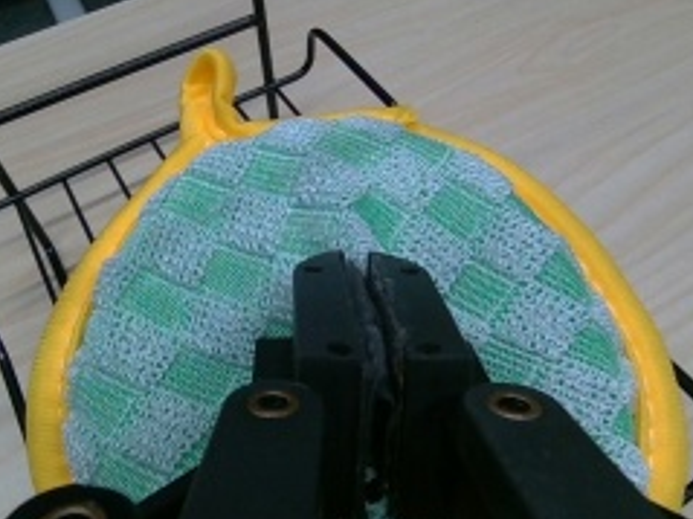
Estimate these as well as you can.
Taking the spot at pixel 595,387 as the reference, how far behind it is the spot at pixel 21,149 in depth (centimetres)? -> The range offset of the spot at pixel 21,149 beyond the spot at pixel 595,387 is 16.8 cm.
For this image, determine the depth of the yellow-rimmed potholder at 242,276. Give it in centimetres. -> The camera is separated from the yellow-rimmed potholder at 242,276 by 12.9 cm.
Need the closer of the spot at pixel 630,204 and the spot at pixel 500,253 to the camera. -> Comparing how far the spot at pixel 630,204 and the spot at pixel 500,253 are from the camera, the nearer is the spot at pixel 500,253.
